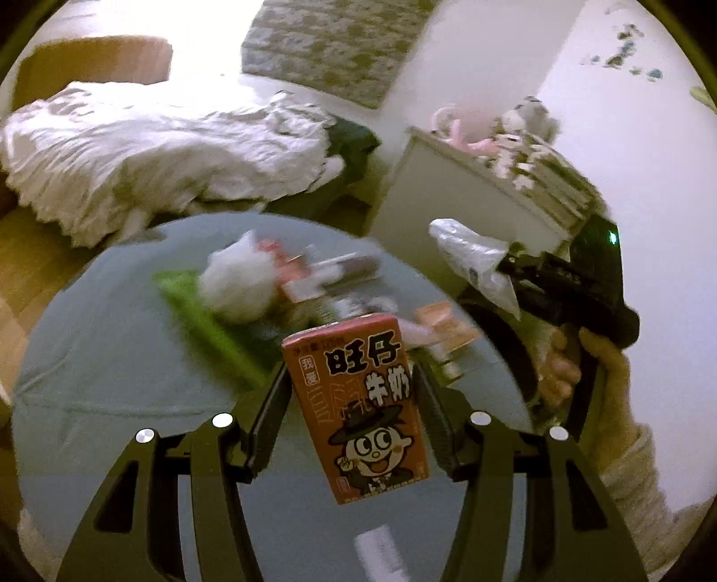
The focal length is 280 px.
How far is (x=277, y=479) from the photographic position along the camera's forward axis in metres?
0.157

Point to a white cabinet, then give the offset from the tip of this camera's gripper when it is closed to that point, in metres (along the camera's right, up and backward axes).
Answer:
(457, 197), offset (0.295, 0.318, -0.564)

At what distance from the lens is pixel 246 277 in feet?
0.649

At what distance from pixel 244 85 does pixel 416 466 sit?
2361mm

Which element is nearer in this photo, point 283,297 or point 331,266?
point 283,297

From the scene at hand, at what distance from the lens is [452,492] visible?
19.3cm

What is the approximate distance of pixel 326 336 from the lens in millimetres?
103

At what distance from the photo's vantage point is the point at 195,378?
0.596 feet

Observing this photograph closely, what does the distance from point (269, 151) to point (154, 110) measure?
99.3 centimetres

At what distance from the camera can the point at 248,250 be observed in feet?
0.725

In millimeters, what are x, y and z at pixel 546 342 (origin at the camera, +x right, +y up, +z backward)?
(561, -126, -646)

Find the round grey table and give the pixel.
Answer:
(112, 358)

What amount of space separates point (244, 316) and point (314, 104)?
1.929 m

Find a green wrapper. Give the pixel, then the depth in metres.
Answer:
(206, 323), 0.191 metres

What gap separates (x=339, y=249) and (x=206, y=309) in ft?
0.767

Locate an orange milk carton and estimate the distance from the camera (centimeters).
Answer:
(359, 403), 10.1 centimeters

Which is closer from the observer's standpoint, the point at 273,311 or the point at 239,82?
the point at 273,311

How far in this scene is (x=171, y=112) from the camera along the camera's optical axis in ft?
3.440

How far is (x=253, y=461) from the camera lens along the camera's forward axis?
0.063 m

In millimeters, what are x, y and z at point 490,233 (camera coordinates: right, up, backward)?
(408, 193, -729)

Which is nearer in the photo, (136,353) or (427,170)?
(136,353)

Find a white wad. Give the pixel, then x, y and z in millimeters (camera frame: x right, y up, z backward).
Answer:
[238, 287], at (-85, 9, -194)
